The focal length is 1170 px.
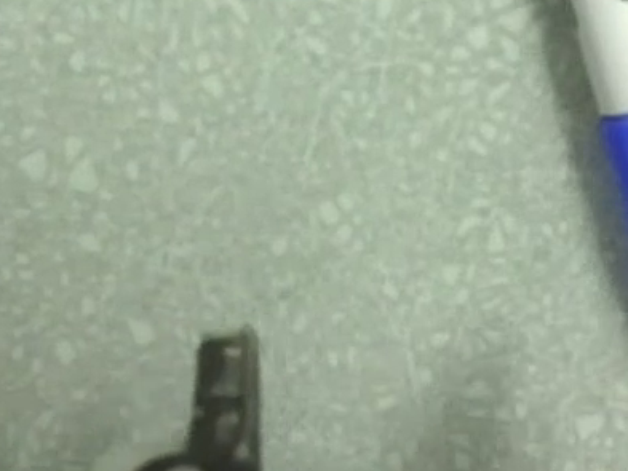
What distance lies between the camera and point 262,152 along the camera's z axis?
21.0 centimetres

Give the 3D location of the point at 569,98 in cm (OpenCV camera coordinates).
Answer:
(4.3, -2.3, 20.3)

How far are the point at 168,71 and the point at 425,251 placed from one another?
0.185 feet

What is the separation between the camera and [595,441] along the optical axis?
22.1 cm

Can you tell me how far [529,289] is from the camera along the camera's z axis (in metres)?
0.21

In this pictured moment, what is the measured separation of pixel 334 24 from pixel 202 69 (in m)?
0.03

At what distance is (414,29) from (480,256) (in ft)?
0.14

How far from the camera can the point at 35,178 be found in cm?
21.6

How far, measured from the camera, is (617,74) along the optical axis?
0.630ft

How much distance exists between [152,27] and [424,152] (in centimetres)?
5.3

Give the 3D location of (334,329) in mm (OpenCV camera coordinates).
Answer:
(4, 18, 219)

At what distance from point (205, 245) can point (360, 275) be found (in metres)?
0.03

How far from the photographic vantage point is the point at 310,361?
0.727 ft

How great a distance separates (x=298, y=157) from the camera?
8.27 inches

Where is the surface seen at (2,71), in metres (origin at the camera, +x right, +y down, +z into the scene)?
(-0.057, -0.030, 0.210)

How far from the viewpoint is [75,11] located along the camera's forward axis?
8.11 inches

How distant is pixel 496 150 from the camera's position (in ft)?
0.68

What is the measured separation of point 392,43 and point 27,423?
10.4 cm
